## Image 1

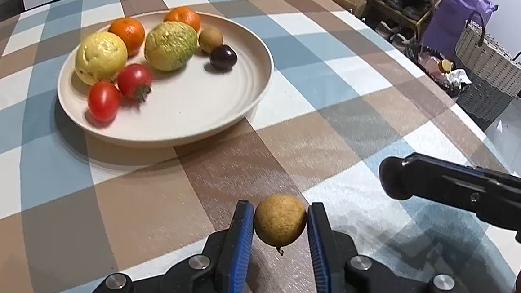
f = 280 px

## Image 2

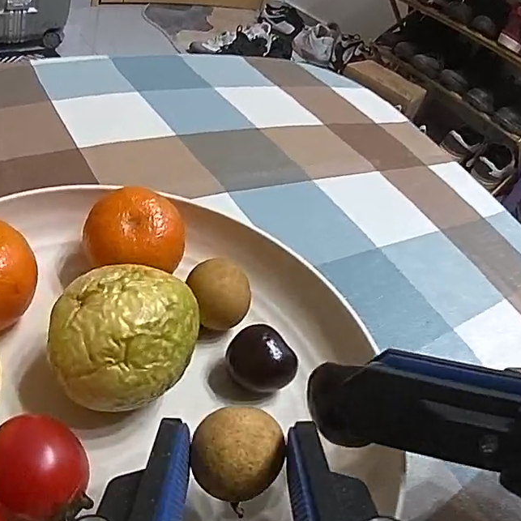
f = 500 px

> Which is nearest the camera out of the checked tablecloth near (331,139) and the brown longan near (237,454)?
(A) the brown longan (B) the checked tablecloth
A
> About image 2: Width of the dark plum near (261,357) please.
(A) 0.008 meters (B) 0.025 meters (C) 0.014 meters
B
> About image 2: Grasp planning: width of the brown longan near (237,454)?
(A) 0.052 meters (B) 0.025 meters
B
